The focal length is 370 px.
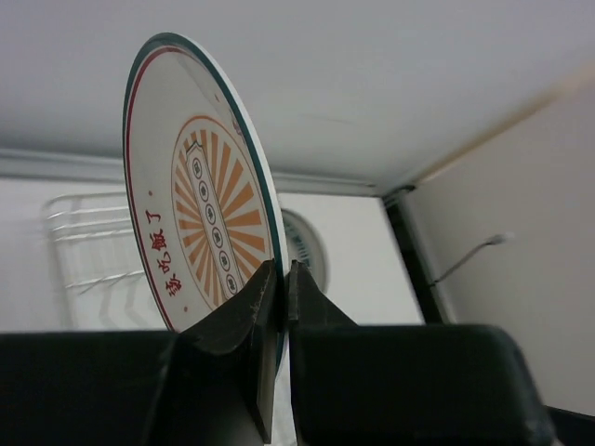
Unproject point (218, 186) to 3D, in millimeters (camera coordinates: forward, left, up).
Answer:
(181, 41, 18)

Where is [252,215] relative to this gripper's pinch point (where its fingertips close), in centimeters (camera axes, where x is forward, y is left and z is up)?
(1.3, 1.5, 2.2)

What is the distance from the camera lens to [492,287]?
35.91 inches

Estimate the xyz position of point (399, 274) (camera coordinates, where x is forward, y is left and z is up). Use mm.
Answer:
(842, -227, -119)

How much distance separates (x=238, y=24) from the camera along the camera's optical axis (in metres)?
0.425

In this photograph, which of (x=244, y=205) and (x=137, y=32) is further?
(x=137, y=32)

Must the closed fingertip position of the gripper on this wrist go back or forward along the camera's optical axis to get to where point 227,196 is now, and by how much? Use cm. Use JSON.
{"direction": "forward", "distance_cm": 2.8}

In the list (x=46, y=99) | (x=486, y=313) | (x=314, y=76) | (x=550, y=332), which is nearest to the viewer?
(x=46, y=99)

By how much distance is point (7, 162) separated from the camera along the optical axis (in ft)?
1.576

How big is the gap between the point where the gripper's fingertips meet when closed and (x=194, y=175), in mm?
82

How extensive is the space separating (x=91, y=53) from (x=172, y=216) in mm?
303

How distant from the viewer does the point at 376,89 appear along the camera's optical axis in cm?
62.2

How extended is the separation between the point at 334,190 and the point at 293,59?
39.6 cm

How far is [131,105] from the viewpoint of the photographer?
21.0 cm

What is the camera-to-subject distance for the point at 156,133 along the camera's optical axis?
0.207m

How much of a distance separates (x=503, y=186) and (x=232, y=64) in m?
0.728

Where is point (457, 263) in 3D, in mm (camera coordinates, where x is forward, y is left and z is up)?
(977, -422, -108)

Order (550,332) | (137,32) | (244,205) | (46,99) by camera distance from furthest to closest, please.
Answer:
(550,332)
(46,99)
(137,32)
(244,205)

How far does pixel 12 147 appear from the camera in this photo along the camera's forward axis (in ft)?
1.630

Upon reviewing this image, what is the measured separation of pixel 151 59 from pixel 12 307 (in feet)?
1.286

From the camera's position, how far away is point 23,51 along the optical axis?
15.02 inches

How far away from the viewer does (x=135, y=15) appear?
0.379 meters

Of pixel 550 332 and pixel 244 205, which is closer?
pixel 244 205

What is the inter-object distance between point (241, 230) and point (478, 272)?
3.006 ft

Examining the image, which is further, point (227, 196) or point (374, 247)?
point (374, 247)

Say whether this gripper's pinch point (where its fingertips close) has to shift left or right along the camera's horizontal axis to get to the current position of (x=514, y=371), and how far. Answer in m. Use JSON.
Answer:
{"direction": "right", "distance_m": 0.025}

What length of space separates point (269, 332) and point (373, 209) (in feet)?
2.675
